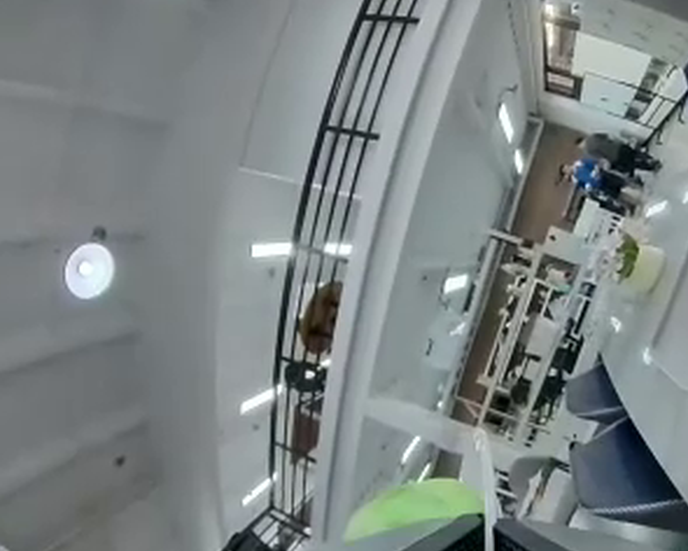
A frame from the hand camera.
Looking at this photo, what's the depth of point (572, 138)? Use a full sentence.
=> The range from the camera to point (572, 138) is 5770 mm.
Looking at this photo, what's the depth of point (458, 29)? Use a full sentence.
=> The range from the camera to point (458, 29) is 3019 mm.
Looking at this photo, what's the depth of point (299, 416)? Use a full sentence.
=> The range from the camera to point (299, 416) is 4637 mm.
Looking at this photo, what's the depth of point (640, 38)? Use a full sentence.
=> The range from the camera to point (640, 38) is 2898 mm.
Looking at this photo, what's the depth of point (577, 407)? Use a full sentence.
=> The range from the camera to point (577, 407) is 891 mm.
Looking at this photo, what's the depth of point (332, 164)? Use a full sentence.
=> The range from the camera to point (332, 164) is 3968 mm.
